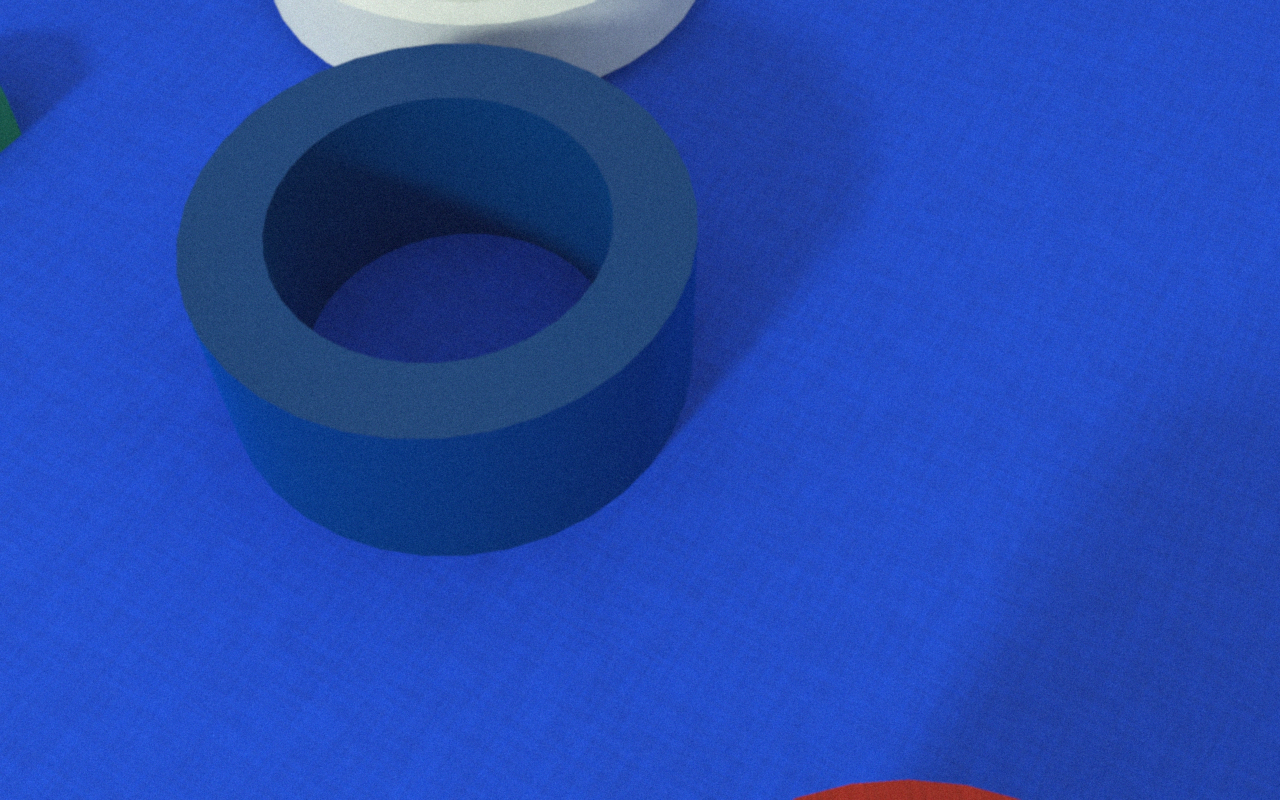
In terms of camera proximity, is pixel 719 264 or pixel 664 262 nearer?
pixel 664 262

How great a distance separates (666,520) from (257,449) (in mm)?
92

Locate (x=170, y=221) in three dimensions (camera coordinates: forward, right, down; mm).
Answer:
(384, -122, -46)

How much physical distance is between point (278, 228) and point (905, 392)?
0.151 metres

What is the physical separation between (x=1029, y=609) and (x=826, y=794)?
0.460 feet

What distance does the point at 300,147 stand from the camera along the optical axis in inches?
13.11

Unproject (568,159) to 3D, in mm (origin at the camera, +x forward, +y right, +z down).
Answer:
(343, -17, -56)

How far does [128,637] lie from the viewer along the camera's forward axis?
31.7cm

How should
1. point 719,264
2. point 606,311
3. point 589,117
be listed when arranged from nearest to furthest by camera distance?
1. point 606,311
2. point 589,117
3. point 719,264

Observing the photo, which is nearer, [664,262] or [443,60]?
[664,262]

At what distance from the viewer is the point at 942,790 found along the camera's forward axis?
0.637 feet

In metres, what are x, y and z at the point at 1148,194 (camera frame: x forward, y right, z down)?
(0.388, 0.134, -0.054)

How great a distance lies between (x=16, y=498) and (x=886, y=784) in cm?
22.7

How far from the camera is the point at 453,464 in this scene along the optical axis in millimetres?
297

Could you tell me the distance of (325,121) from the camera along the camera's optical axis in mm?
338

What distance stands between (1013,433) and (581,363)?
0.111m

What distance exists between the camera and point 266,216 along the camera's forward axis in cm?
32.2

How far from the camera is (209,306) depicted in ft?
1.009

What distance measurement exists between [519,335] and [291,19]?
12.5 centimetres

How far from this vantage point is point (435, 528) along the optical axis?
1.044 ft

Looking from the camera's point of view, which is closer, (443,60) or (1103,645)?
(1103,645)

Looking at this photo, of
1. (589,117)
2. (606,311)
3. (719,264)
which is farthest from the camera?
(719,264)

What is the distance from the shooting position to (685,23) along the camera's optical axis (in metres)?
0.426
